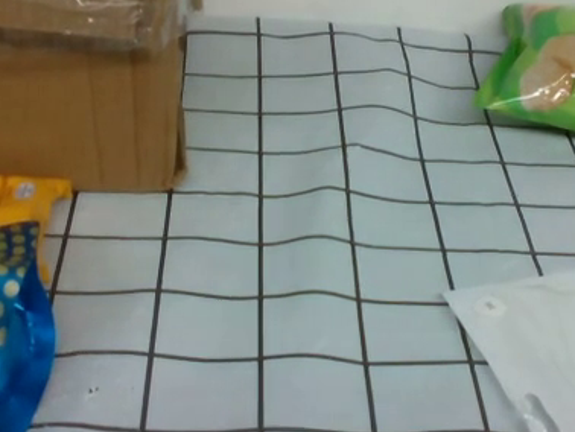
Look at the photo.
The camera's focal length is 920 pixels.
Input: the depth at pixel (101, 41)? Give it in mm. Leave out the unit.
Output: 425
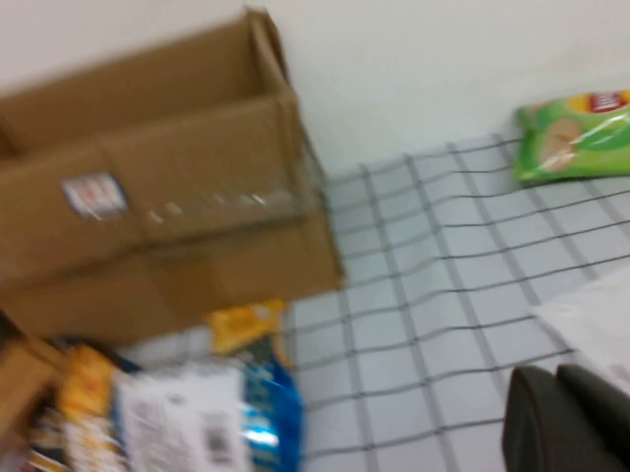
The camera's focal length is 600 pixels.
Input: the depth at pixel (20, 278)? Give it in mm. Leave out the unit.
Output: 472
